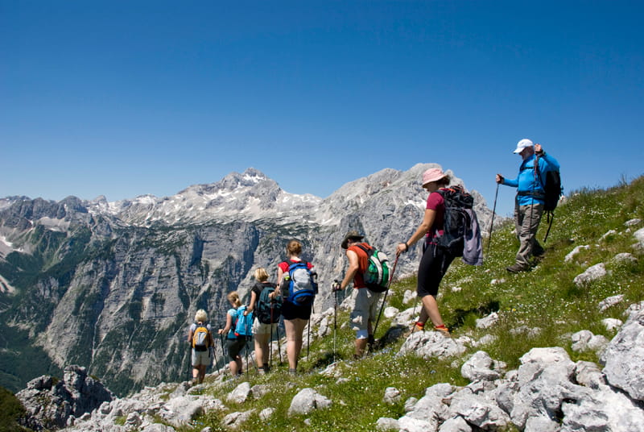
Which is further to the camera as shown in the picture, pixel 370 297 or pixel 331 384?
pixel 370 297

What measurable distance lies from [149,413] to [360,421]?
21.2 ft

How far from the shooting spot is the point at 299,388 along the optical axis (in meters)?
8.12

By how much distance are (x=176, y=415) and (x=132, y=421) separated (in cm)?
208

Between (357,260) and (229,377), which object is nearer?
(357,260)

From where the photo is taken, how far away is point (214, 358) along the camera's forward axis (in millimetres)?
17078

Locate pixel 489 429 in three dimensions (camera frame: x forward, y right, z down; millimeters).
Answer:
(4699, 2150, 2751)

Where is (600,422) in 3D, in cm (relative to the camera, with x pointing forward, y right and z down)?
(363, 277, 206)

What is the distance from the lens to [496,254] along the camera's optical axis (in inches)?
608

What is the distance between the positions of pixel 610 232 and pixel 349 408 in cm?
986

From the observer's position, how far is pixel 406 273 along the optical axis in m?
21.4

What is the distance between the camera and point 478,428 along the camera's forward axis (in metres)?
4.77

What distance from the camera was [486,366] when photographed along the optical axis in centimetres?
598

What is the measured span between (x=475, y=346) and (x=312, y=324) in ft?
41.9

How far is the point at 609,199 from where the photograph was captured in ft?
52.3

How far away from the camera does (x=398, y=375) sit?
23.4 feet

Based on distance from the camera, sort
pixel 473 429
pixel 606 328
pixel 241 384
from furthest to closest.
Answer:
pixel 241 384 → pixel 606 328 → pixel 473 429

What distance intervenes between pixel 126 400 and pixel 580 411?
19887mm

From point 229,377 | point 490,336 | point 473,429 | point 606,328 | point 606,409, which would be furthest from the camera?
point 229,377

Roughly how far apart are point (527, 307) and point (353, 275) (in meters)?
4.12

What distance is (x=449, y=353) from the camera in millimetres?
7098

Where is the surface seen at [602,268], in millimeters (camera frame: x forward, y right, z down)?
(8555, 6574, 1236)

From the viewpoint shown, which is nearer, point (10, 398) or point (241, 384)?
point (241, 384)
